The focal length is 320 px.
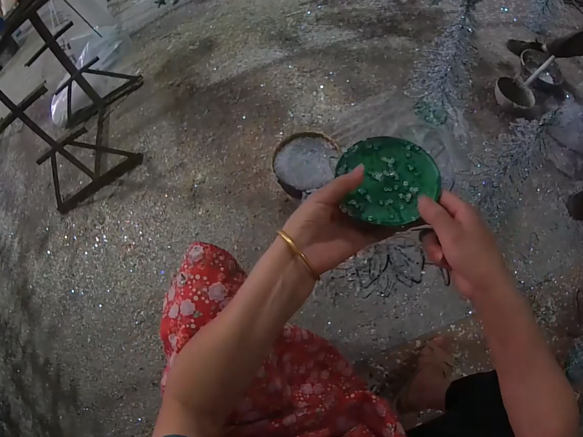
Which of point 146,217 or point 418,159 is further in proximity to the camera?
point 146,217

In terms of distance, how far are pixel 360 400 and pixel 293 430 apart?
0.101m

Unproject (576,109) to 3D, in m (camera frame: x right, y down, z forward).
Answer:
(1.100, -0.497, 0.827)

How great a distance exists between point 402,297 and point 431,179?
0.511 metres

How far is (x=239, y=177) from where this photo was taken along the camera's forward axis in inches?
36.51

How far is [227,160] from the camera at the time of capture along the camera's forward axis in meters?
0.948

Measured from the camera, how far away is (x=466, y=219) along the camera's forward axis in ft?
0.856

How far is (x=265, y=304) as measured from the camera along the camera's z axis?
289 millimetres

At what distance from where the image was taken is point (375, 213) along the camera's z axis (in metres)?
0.308

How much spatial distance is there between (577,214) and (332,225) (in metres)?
0.957

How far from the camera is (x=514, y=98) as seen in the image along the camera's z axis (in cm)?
80.4

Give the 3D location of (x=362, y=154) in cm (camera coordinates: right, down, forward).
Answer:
(7.7, -7.2, 34.1)

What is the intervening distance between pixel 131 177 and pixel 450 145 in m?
1.025

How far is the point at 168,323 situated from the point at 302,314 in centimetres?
48.5

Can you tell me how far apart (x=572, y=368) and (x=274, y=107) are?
122.7cm

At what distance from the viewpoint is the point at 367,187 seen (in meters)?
0.325

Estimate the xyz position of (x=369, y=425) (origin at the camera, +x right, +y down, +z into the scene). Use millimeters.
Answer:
(96, 293, 368)

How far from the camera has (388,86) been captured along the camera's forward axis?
0.963 meters

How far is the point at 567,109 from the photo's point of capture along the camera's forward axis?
0.839m
